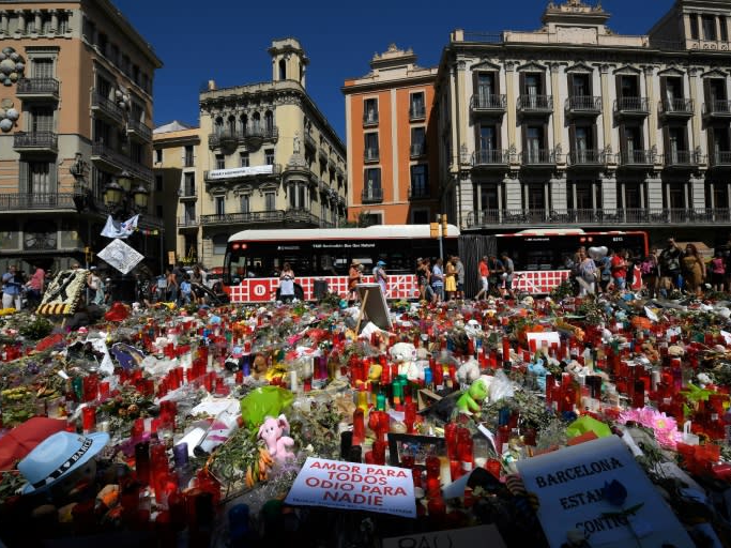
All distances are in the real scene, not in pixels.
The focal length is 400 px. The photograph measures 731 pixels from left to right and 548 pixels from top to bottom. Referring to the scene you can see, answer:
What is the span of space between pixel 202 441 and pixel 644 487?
2.92 meters

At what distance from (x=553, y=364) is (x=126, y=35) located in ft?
135

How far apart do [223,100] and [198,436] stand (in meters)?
41.9

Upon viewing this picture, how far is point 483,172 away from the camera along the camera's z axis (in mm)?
27112

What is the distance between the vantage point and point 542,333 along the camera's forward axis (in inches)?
234

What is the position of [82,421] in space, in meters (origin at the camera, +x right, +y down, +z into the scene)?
(-2.60, 1.36, 3.79)

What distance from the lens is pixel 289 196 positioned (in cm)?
3748

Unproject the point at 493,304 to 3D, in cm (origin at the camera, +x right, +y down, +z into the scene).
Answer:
(341, 81, 1047)

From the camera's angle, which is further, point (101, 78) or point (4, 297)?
point (101, 78)

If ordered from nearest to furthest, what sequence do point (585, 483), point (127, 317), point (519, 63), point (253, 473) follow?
point (585, 483)
point (253, 473)
point (127, 317)
point (519, 63)

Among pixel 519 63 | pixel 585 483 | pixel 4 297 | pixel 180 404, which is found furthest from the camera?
pixel 519 63

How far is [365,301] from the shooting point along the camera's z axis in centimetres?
732

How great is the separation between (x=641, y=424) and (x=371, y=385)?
2363 mm

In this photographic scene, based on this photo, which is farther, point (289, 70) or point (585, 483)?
point (289, 70)

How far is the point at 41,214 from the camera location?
27322 mm

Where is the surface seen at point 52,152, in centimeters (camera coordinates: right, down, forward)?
(-2091, -814, 2758)

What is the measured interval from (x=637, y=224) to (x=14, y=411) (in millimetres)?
32320

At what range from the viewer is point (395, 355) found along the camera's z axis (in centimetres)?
534

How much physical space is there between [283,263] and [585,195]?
22699 mm

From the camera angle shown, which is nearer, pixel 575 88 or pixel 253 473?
pixel 253 473

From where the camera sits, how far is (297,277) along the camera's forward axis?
618 inches

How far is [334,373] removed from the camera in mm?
5040

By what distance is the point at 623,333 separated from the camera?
254 inches
